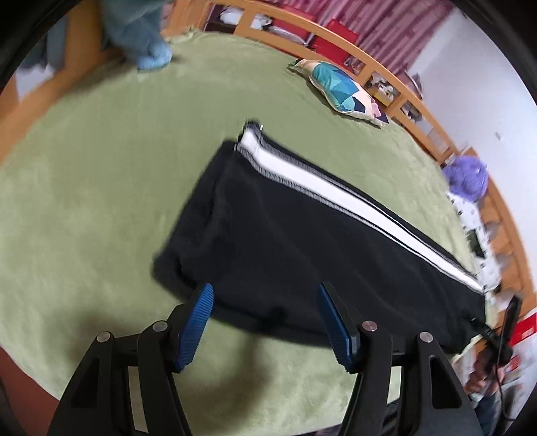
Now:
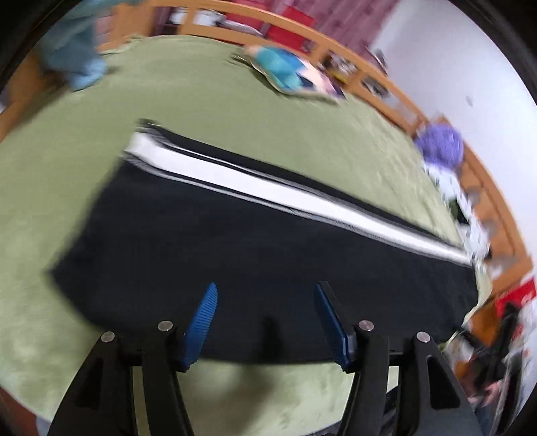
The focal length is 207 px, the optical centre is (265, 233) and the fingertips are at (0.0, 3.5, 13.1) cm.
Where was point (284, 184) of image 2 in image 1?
[356, 197]
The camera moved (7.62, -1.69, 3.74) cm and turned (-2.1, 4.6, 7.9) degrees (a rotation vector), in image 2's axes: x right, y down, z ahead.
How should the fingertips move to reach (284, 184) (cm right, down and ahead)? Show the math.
Match in image 1: (356, 197)
Lens distortion: too large to triangulate
Estimated depth ~ 26.3 cm
Right of the camera = (x - centre x) * depth / focal length = (284 - 265) * 26.3 / 207 = 2.4 cm
Down from the camera = (y - centre y) * depth / focal length = (184 - 233) * 26.3 / 207 = -6.2 cm
Offset = (right, down, depth) - fingertips = (2.4, -6.2, 26.3) - (0.0, 3.5, 13.1) = (2.4, -9.7, 13.2) cm
Between the fingers? no
